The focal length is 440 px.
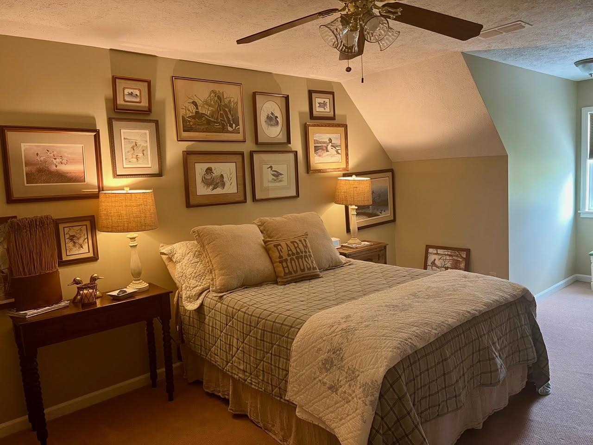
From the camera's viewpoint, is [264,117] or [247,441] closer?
[247,441]

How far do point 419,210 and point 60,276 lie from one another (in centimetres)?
364

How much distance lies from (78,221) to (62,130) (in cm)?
59

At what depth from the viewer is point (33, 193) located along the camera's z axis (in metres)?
2.74

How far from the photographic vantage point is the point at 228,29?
276 centimetres

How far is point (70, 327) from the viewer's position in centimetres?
252

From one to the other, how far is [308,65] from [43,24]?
2.00m

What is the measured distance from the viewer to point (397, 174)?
5156 mm

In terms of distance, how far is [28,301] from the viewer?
2477 mm

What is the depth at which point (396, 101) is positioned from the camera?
4336 millimetres

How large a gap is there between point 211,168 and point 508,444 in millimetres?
2718

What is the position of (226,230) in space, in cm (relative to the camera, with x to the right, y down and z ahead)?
(-49, 5, 310)

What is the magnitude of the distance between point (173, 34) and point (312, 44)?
97 cm

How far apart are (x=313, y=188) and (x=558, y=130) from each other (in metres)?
2.98

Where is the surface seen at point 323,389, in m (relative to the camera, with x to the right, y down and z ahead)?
(0.12, 0.76, 2.01)

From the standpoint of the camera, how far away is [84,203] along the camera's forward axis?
296 centimetres

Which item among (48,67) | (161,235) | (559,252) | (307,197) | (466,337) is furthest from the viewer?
(559,252)

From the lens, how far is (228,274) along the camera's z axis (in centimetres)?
288

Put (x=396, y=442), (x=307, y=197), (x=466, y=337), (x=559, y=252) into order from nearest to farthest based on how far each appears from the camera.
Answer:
(x=396, y=442) → (x=466, y=337) → (x=307, y=197) → (x=559, y=252)

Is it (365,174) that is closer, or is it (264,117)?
(264,117)

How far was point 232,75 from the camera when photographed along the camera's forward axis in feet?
12.1

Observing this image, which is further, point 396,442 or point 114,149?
point 114,149

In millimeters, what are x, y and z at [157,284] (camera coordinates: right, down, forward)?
(-1049, 469, 3324)
